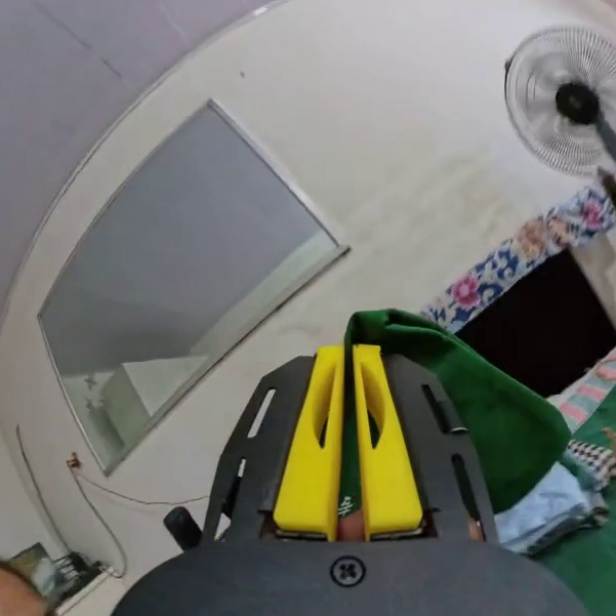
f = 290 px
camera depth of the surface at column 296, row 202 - 1.32 meters
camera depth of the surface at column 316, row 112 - 1.31 meters
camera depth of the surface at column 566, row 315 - 0.83 meters
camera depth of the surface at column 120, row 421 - 1.70 meters
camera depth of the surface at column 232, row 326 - 1.45 meters
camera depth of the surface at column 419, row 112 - 1.17 meters
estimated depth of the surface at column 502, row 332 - 0.90 meters
